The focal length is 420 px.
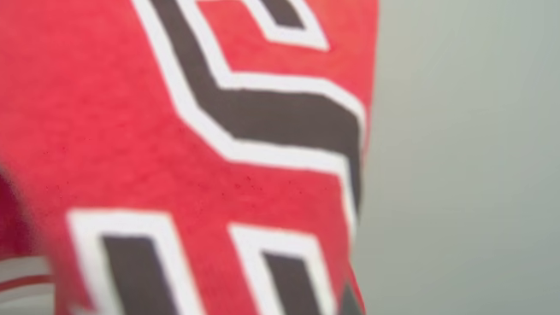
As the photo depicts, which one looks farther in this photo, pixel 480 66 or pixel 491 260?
pixel 491 260

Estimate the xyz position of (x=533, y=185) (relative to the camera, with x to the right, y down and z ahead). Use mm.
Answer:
(333, 36, 579)

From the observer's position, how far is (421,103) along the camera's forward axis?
587 millimetres

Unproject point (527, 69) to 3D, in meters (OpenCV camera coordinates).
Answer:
(0.305, -0.110, 0.531)

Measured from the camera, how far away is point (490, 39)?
532 millimetres

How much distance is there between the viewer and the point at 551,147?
55.5cm

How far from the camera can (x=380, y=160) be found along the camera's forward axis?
634 mm

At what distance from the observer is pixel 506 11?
51.4 cm

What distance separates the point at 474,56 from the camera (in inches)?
21.44

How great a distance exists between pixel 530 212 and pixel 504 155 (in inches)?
3.41

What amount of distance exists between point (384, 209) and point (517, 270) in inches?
7.73

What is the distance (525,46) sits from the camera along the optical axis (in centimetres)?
52.2

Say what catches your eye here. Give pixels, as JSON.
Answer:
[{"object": "cloth", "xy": [179, 99]}]

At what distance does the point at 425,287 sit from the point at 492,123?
10.94 inches

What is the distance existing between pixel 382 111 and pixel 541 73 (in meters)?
0.196

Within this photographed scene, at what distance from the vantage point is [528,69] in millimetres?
531
